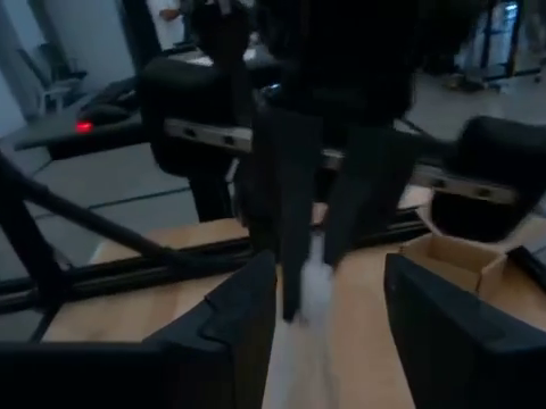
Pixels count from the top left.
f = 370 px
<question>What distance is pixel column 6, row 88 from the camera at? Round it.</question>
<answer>Approximately 4.2 meters.</answer>
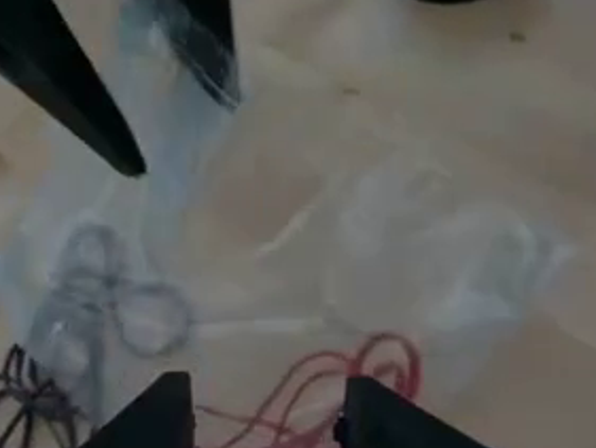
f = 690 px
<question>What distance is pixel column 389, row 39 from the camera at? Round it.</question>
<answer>Approximately 0.3 meters.</answer>
